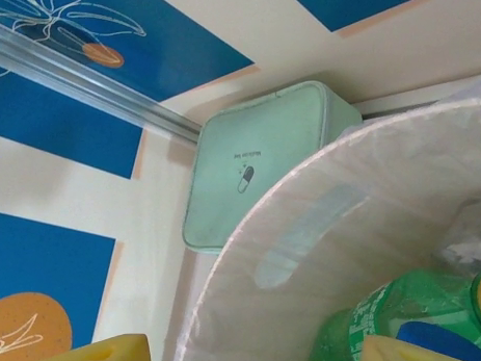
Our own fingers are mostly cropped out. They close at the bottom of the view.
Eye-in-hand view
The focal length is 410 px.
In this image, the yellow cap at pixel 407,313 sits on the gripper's right.
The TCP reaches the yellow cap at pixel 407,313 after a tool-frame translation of 0.067 m to the right, 0.049 m down and 0.070 m forward.
